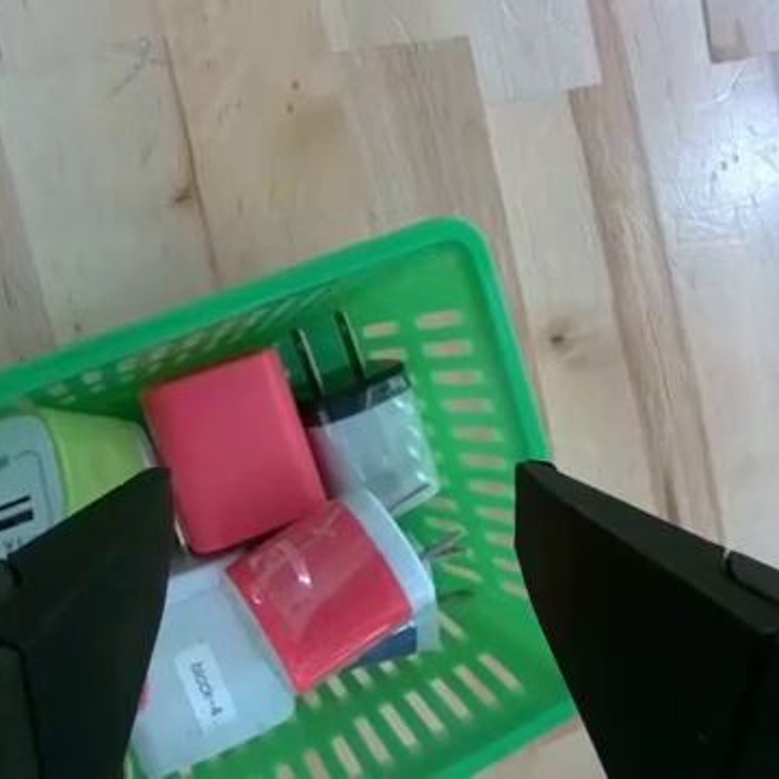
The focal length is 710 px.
the green tray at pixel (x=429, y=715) forward distance from tips along the tool axis (inches) = 1.8
L/R of the green tray w.r.t. gripper = right
Vertical end effector aim correction toward the green tray (wrist cam) = down
